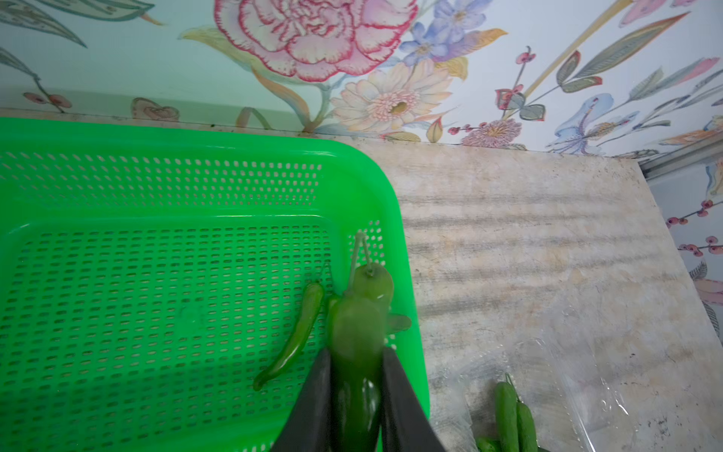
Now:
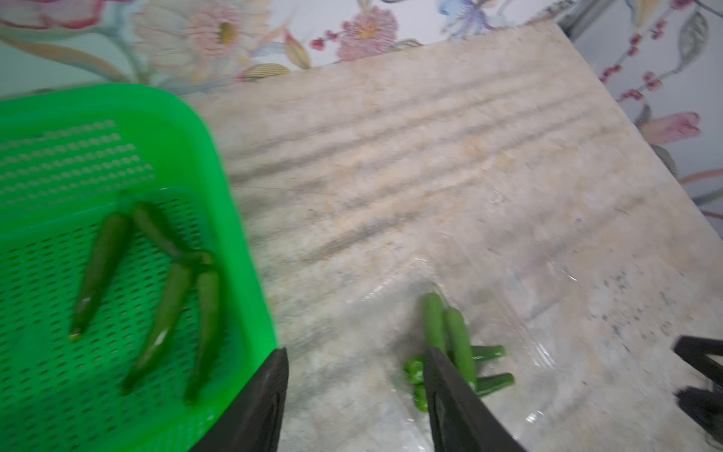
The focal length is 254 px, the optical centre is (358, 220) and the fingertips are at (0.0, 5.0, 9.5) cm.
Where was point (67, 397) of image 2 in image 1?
[209, 375]
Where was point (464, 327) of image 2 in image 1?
[533, 425]
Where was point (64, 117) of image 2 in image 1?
[296, 156]
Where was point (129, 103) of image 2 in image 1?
[342, 160]
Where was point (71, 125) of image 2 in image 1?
[295, 162]
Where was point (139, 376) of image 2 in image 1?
[269, 378]
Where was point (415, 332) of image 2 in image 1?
[484, 413]
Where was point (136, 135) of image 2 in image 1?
[325, 177]
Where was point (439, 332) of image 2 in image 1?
[514, 421]
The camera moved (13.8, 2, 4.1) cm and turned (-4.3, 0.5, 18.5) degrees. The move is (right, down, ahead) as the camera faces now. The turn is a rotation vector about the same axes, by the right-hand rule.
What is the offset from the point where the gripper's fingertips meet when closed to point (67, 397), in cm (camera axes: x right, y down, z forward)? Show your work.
Same point in image 1: (209, 375)
Lens distortion: small
Corrected for the turn = (209, 375) rotated by (4.3, -0.5, -18.5) degrees = (265, 388)
Shift in x = 265 − 67 = 198 px
Pixels from centre = 265 − 358 = -93 px
Depth = (focal length × move right − pixels from centre × move ahead) / shift = (254 × 13.8 − (-93) × 4.1) / 198 = (3505.2 − (-381.3)) / 198 = 3886.5 / 198 = 19.6 cm
Right of the camera ≈ -22.5 cm
Down from the camera ≈ 12.9 cm
From the fingertips = (right, down, depth) − fingertips = (-22.5, 12.9, 19.6) − (0.0, 5.0, 9.5) = (-22.5, 7.9, 10.1) cm
Is that point where the fingertips would close? no
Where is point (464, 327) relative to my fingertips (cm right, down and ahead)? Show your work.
Same point in image 1: (533, 425)
Lens distortion: small
Corrected for the turn = (533, 425) rotated by (4.3, -0.5, -18.5) degrees = (572, 334)
Shift in x = 572 − 464 = 108 px
Pixels from centre = 572 − 358 = 214 px
Depth = (focal length × move right − pixels from centre × move ahead) / shift = (254 × 13.8 − 214 × 4.1) / 108 = (3505.2 − 877.4) / 108 = 2627.8 / 108 = 24.3 cm
Right of the camera ≈ 10.3 cm
Down from the camera ≈ 9.7 cm
From the fingertips = (right, down, depth) − fingertips = (10.3, 9.7, 24.3) − (0.0, 5.0, 9.5) = (10.3, 4.7, 14.8) cm
Is that point where the fingertips would close? no
